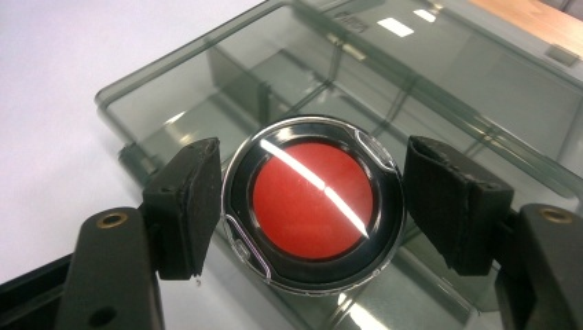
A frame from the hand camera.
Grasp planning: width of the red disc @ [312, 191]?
3 centimetres
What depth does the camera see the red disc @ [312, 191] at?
9 centimetres
